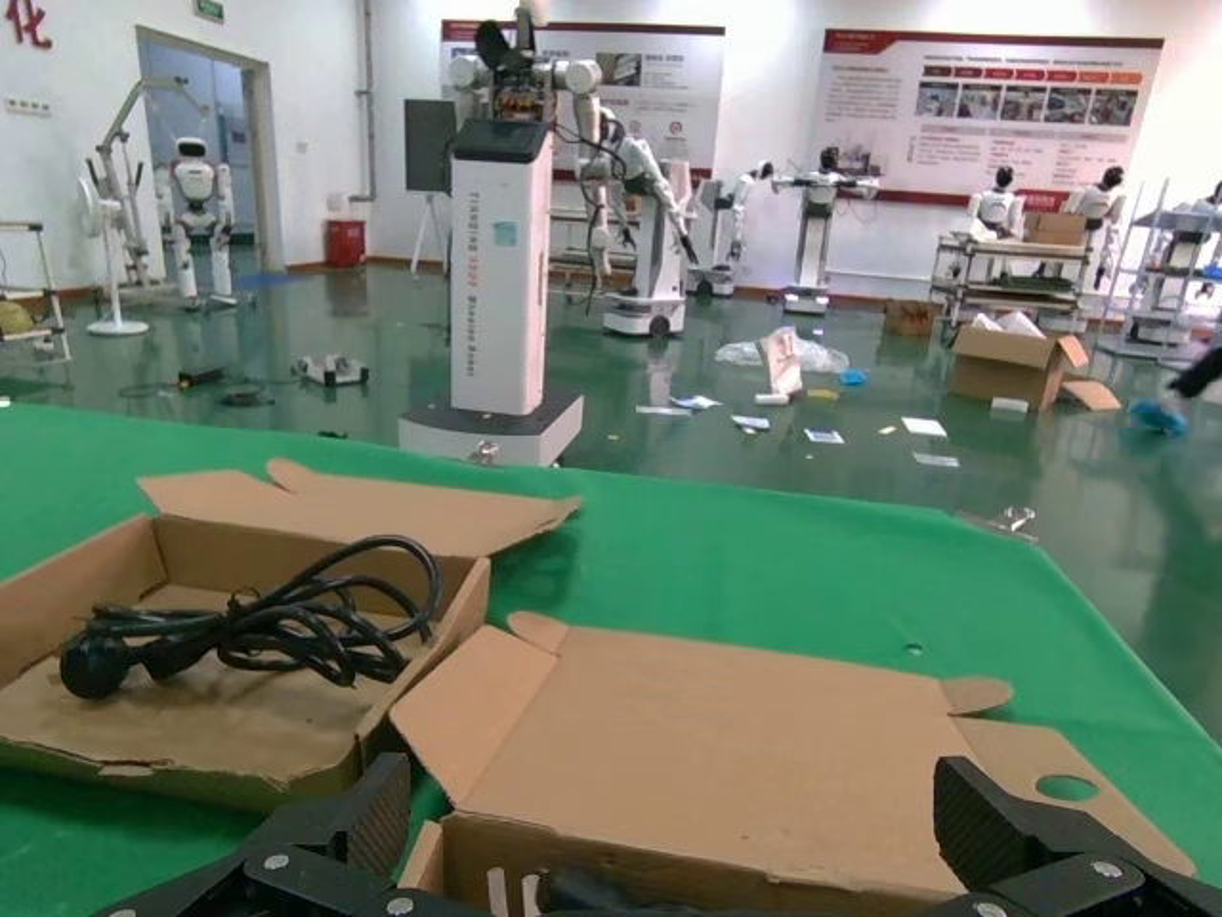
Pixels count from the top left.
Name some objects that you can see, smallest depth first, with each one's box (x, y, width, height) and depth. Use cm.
1. open brown cardboard box: [390, 613, 801, 304]; 34.3 cm
2. open brown cardboard box: [0, 460, 579, 350]; 39.2 cm
3. coiled black power cable: [59, 535, 384, 164]; 39.6 cm
4. white mobile robot: [399, 4, 202, 460]; 268.2 cm
5. white paper sheet: [901, 416, 46, 21]; 387.9 cm
6. white mobile robot: [292, 355, 78, 33]; 399.0 cm
7. open brown cardboard box: [947, 327, 172, 84]; 442.1 cm
8. white pedestal fan: [76, 178, 73, 158]; 477.2 cm
9. clear plastic bag: [714, 338, 136, 36]; 483.3 cm
10. white humanoid robot: [155, 138, 80, 168]; 514.5 cm
11. white humanoid robot: [1062, 166, 65, 124]; 531.5 cm
12. white humanoid robot: [579, 109, 118, 229]; 536.7 cm
13. open brown cardboard box: [1023, 212, 63, 34]; 549.3 cm
14. white humanoid robot: [949, 166, 74, 115]; 553.2 cm
15. white humanoid robot: [771, 147, 107, 168]; 644.9 cm
16. red box: [325, 220, 42, 47]; 668.8 cm
17. white humanoid robot: [691, 160, 84, 136]; 671.3 cm

